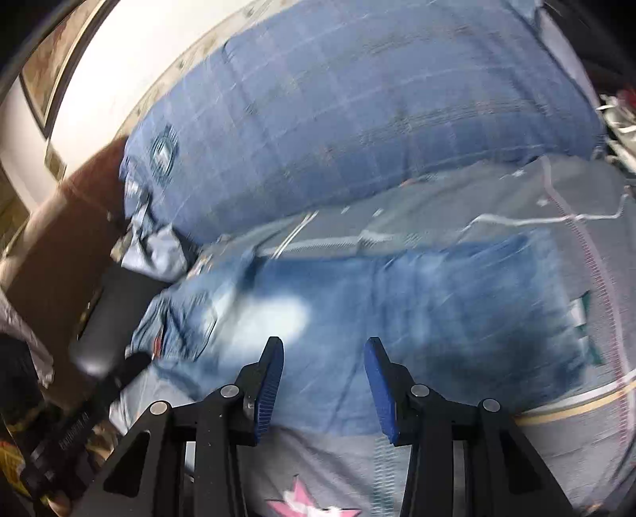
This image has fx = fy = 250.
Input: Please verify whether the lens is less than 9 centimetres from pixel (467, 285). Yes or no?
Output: No
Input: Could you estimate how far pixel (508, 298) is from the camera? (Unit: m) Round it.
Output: About 0.18 metres from the camera.
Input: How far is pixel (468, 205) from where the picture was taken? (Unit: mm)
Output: That's 273 millimetres.
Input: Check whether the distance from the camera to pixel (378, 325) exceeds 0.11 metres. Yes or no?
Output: Yes
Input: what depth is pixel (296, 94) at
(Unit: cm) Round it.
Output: Looks like 34 centimetres.
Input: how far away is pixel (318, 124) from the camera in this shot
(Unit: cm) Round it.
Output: That's 37 centimetres.
